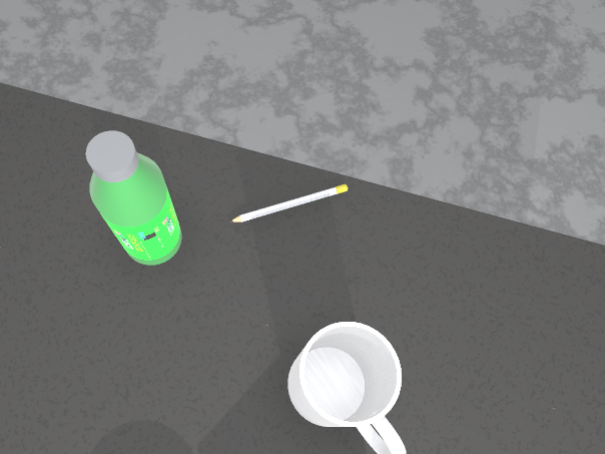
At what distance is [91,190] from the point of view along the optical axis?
342mm

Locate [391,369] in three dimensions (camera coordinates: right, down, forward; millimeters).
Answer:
(59, 96, 345)

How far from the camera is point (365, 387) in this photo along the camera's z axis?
419 millimetres

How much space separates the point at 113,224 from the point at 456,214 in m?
0.31

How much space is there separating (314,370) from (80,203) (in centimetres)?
25.8

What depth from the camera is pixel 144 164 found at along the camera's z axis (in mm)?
337

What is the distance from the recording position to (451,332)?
44.9 centimetres

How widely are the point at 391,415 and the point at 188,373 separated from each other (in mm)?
169

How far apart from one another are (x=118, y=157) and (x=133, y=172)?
0.58 inches

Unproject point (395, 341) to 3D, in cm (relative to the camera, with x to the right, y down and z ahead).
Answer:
(7.9, 9.8, 44.1)

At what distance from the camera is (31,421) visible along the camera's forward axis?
38.5 cm

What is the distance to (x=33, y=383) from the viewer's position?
396 mm

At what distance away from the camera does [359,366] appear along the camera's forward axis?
426 mm

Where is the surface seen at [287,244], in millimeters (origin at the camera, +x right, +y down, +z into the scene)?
(-13, 16, 463)

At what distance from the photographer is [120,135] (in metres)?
0.32

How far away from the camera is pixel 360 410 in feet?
1.30
